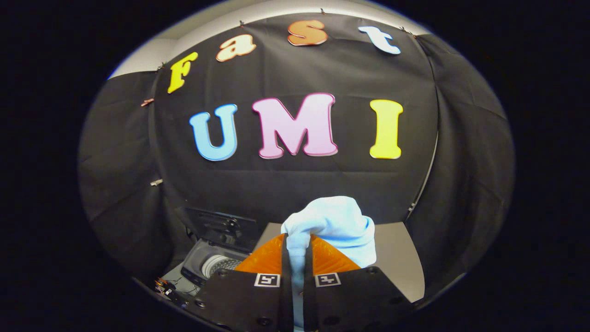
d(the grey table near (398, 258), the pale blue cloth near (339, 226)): 9.4 inches
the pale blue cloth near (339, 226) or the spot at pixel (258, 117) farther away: the spot at pixel (258, 117)
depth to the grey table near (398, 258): 8.6 inches
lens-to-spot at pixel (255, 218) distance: 32.6 inches
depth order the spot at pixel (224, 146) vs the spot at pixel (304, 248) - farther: the spot at pixel (224, 146)
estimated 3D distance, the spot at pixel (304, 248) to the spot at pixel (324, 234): 1.5 inches
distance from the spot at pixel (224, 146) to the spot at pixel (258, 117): 9.7 inches
